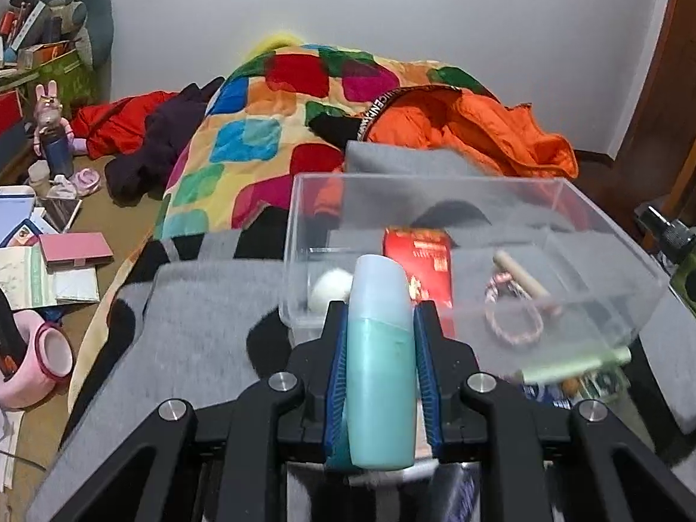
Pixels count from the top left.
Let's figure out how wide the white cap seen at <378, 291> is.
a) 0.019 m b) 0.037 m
a

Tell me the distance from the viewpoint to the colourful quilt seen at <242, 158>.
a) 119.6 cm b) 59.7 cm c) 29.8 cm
b

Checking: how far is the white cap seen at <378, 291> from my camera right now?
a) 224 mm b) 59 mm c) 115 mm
c

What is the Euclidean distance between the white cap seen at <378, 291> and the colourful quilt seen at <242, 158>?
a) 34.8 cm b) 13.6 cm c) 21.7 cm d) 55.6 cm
d

